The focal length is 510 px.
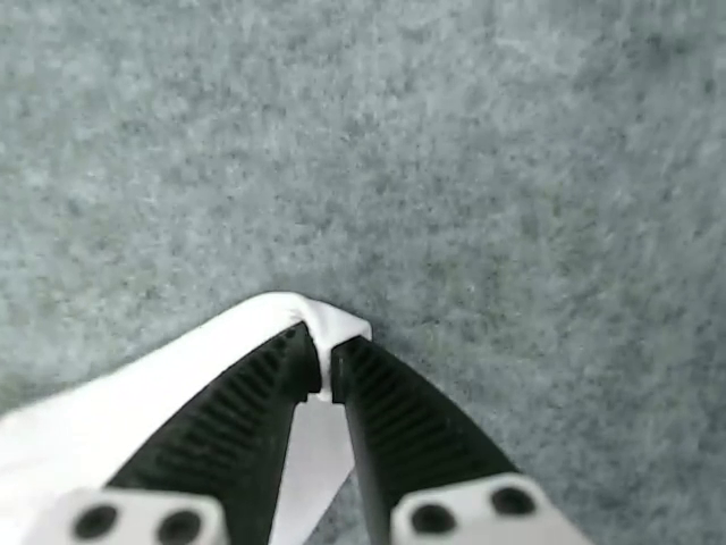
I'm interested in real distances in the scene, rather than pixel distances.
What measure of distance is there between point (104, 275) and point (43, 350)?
0.027m

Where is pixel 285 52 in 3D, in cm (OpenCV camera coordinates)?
(-1.5, -4.4, 10.8)

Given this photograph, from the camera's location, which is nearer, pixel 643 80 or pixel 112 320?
pixel 643 80

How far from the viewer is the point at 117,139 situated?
0.377 feet

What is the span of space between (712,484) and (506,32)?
0.119 metres

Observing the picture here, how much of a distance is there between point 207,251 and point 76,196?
0.032 m

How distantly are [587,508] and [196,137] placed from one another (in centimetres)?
13.0

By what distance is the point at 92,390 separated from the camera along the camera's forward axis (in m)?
0.129

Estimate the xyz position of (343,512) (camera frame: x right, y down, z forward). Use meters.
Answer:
(-0.003, 0.063, 0.133)

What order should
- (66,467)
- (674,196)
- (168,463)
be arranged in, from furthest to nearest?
1. (66,467)
2. (674,196)
3. (168,463)

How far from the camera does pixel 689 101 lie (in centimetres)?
10.5

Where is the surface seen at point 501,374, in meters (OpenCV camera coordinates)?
(0.035, 0.026, 0.123)

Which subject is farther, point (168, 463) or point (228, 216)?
point (228, 216)

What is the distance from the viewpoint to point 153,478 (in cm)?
8.2

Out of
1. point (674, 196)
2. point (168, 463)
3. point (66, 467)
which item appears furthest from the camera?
point (66, 467)

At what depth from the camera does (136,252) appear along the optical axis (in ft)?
0.397

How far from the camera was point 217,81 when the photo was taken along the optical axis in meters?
0.110

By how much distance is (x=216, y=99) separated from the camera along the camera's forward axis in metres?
0.111

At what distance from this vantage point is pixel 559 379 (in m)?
0.122

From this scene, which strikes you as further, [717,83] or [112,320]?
[112,320]

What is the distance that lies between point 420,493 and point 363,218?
59 millimetres

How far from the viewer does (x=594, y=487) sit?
129 mm

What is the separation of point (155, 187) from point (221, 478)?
6.6cm
